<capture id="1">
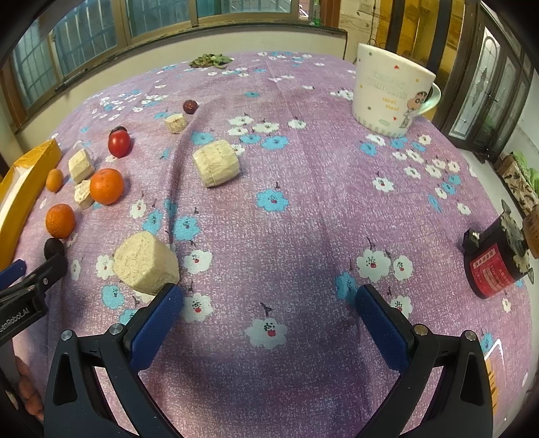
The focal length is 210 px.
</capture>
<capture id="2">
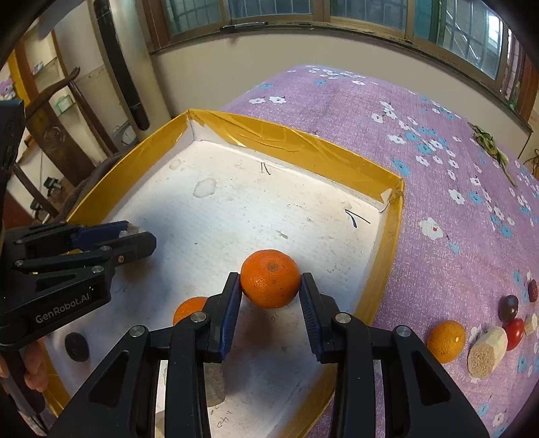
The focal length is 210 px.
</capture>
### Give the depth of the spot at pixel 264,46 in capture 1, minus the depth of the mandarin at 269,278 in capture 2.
766 mm

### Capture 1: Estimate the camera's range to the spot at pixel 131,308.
103 mm

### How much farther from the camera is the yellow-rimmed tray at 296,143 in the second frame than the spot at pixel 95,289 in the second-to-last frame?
60 mm

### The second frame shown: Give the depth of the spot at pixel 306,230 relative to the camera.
156 mm

